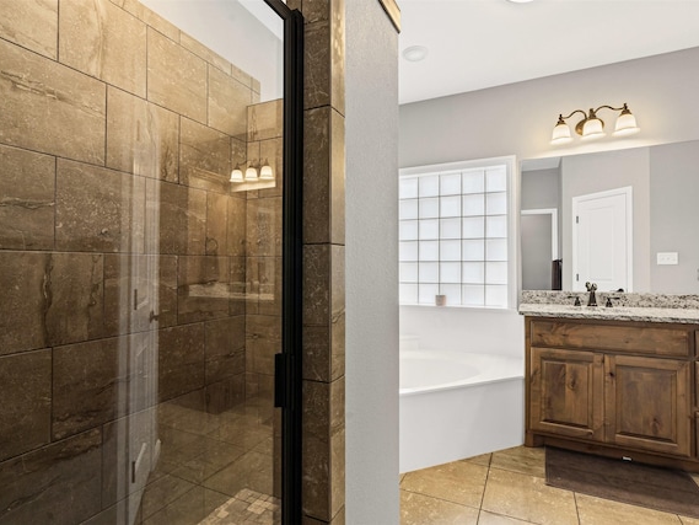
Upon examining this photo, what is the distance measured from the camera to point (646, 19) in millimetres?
2342

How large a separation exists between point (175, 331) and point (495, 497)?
2.11 m

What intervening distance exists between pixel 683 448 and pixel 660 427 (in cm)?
15

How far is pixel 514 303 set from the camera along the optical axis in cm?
320

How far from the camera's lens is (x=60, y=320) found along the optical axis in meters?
0.54

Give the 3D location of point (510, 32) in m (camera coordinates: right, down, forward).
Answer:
(1.05, -1.49, 2.50)

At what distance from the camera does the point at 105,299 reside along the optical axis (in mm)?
580

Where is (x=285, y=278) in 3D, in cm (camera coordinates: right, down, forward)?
(-14, 4, 87)

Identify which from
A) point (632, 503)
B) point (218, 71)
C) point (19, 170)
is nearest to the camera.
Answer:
point (19, 170)

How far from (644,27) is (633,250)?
1.46m

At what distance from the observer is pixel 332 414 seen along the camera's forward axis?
34.8 inches

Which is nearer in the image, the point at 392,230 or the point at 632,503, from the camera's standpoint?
the point at 392,230

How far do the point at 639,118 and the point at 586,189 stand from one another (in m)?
0.60

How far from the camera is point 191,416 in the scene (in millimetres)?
694

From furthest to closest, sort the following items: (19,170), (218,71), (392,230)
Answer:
(392,230), (218,71), (19,170)

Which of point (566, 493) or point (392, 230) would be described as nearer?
point (392, 230)

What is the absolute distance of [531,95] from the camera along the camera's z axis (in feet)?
10.2

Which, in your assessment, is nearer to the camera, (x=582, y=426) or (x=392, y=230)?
(x=392, y=230)

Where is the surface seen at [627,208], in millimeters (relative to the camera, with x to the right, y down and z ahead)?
(2056, -400, 2821)

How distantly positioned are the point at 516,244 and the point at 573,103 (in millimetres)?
1158

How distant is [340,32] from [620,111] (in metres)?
2.83

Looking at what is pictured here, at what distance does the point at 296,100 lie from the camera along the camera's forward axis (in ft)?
2.96

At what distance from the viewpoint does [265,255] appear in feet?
2.69
